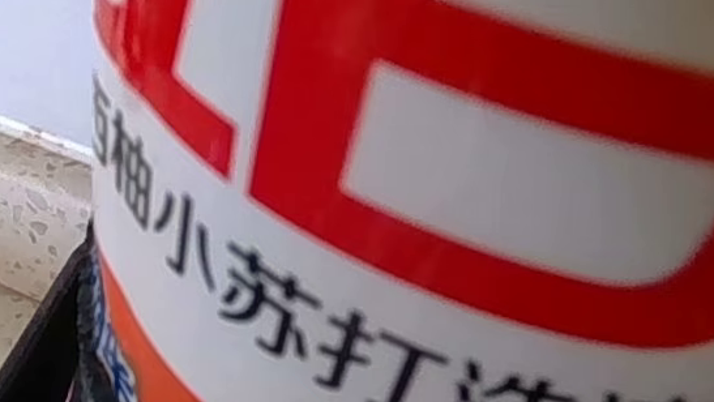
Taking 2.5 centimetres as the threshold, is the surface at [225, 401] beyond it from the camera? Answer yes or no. Yes.
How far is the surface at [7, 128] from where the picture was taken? 20.4 centimetres.
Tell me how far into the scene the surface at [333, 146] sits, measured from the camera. 4.9 centimetres.
